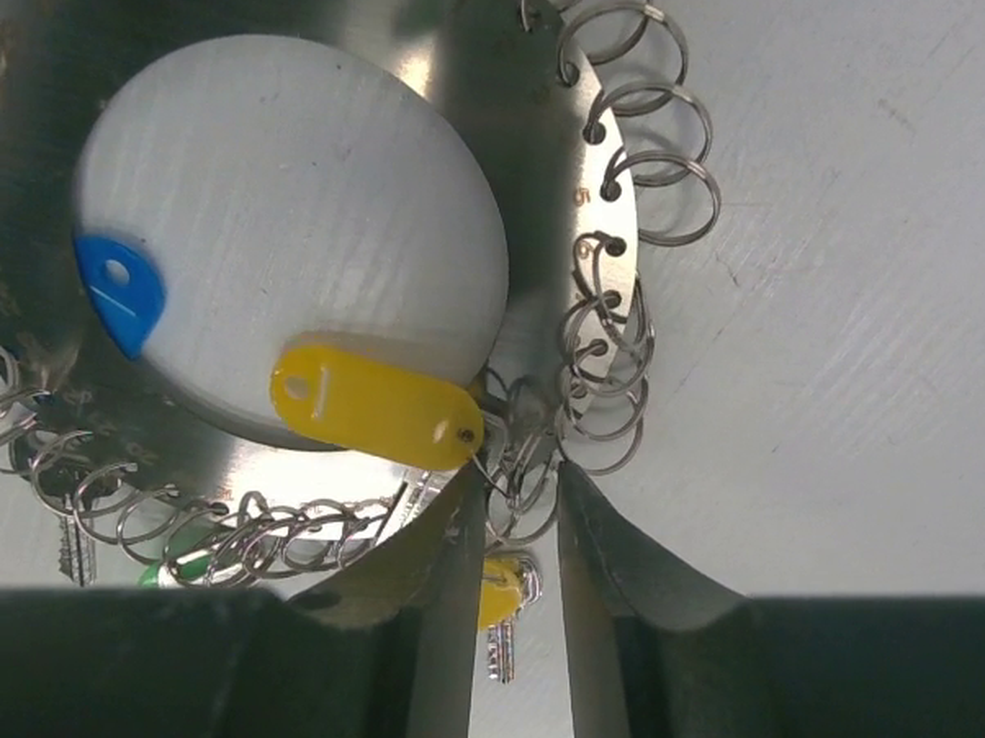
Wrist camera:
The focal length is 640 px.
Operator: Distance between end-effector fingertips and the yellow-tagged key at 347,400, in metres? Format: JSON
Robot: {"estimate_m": 0.043}
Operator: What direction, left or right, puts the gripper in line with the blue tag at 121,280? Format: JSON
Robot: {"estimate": "left"}
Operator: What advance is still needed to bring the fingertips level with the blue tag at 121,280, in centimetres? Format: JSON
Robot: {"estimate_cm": 2.0}
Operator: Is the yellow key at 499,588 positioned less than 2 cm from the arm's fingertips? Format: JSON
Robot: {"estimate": false}
